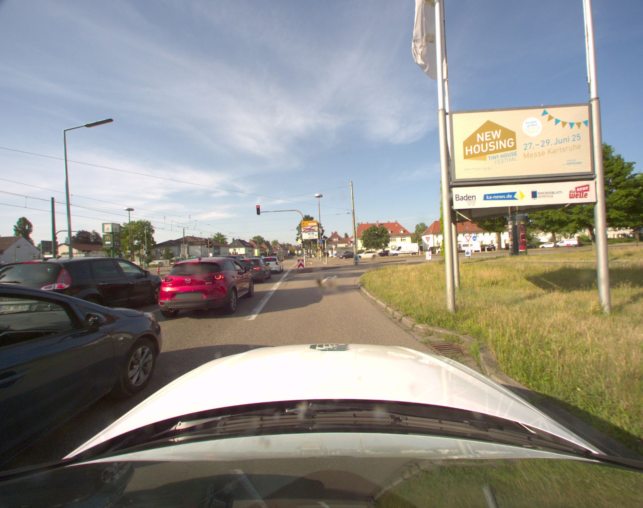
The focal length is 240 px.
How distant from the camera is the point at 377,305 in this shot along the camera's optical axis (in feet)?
22.8

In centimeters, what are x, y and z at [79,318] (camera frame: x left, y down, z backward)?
(238, 63, -233)

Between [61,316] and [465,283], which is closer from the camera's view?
[61,316]

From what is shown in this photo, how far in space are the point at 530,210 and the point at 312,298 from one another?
21.8ft

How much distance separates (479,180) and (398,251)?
142 feet

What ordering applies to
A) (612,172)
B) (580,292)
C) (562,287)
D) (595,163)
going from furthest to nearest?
(612,172) → (562,287) → (580,292) → (595,163)

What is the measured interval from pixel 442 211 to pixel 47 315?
6.22 meters

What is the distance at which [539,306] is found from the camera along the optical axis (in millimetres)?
5817

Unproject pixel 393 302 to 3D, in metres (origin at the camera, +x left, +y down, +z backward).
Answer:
(-1.79, 1.31, -6.35)

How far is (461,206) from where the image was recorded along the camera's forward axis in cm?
520

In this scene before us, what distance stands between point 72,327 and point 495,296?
859 cm

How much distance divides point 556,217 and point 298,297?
32.3 m

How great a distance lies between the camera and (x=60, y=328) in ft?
7.14

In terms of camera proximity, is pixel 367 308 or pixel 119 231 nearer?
pixel 367 308

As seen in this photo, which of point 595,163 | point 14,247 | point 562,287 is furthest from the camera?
point 14,247

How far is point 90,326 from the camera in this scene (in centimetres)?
218

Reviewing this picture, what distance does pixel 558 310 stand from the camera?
205 inches

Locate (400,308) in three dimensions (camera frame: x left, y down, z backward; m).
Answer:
(-1.82, 1.36, -5.90)

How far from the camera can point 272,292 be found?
10.0 m

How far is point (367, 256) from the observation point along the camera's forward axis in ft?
154

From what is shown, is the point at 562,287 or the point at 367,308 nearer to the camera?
the point at 367,308

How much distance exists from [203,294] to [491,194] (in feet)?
22.8

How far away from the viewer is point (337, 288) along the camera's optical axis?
10533 millimetres
